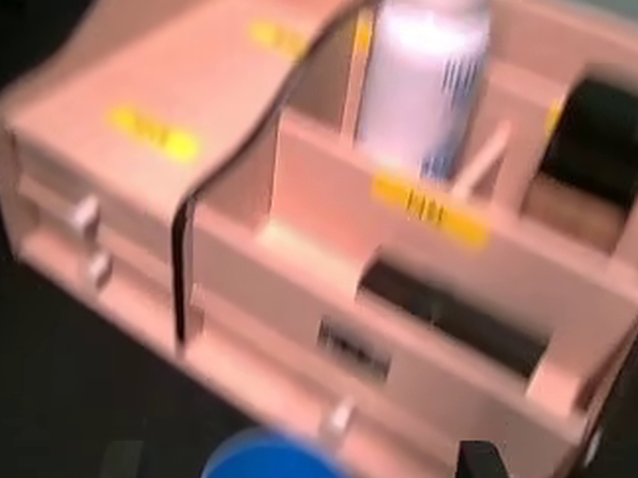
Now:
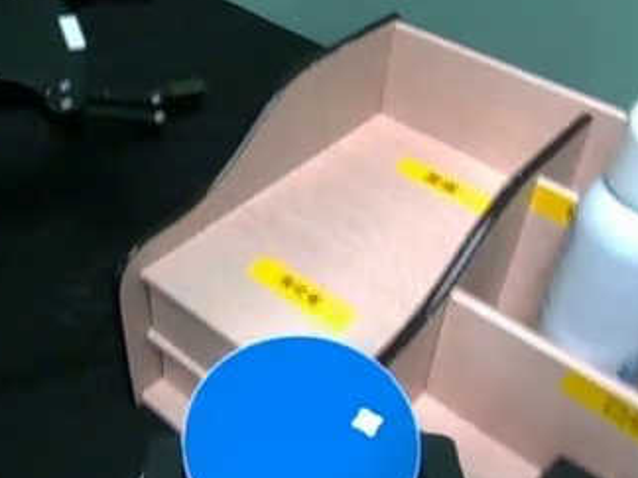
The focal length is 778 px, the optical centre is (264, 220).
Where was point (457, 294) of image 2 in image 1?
[284, 124]
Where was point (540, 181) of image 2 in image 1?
[359, 26]
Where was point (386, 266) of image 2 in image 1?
[232, 109]
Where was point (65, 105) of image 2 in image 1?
out of view
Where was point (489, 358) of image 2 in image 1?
[317, 175]
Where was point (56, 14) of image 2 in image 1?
out of view
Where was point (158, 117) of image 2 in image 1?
out of view
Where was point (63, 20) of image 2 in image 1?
out of view
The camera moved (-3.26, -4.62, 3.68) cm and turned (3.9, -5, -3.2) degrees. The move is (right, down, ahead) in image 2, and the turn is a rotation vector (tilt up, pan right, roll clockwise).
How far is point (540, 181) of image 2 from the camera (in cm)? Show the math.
In image 1: (359, 26)
Lens distortion: small
Without the rotation = (359, 26) rotated by (-3.9, 5, 3.2) degrees = (436, 86)
Shift in x = 436 - 540 = -104 px
Pixels from centre = 436 - 264 = 172 px
Depth = (focal length * move right - pixels from centre * move ahead) / shift = (778 * (-3.26) - 172 * 3.68) / (-104) = (-2536.28 - 632.96) / (-104) = -3169.24 / (-104) = 30.5 cm
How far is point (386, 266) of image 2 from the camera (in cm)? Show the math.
In image 1: (232, 109)
Lens distortion: small
Without the rotation = (232, 109) rotated by (-3.9, 5, 3.2) degrees = (305, 163)
Shift in y = 163 - 266 = -103 px
Pixels from centre = 163 - 220 = -57 px
Depth = (focal length * move down - pixels from centre * move ahead) / shift = (778 * (-4.62) - (-57) * 3.68) / (-103) = (-3594.36 - (-209.76)) / (-103) = -3384.6 / (-103) = 32.9 cm
